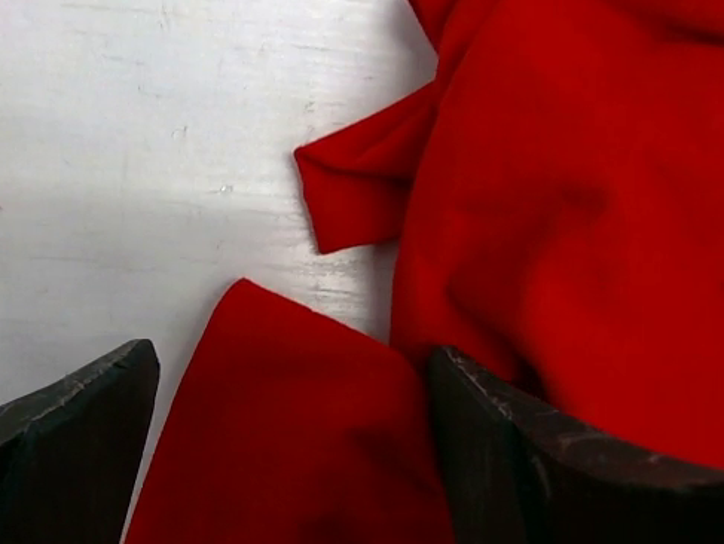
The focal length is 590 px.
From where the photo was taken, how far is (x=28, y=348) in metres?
0.150

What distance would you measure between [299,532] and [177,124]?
11.4cm

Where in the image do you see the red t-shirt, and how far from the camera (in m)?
[292,509], 0.148 m

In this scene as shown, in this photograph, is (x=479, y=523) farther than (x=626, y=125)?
No

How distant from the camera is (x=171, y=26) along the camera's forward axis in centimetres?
15.7

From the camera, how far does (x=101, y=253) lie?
0.504 ft

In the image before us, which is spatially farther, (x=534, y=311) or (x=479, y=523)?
(x=534, y=311)

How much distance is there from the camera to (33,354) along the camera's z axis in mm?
150

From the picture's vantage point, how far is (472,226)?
144 mm

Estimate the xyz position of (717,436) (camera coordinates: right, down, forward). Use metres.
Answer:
(0.092, 0.043, 0.157)

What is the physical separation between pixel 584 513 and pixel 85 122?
14.8 centimetres

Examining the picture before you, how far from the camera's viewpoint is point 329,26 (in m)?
0.166

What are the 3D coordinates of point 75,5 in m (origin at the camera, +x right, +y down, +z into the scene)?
(-0.077, -0.072, 0.152)

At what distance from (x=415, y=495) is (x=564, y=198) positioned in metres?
0.081

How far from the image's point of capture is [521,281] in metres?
0.139

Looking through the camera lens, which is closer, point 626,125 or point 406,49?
point 626,125

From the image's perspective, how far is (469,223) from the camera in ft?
0.472

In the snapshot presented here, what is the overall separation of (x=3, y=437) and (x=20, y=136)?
101mm
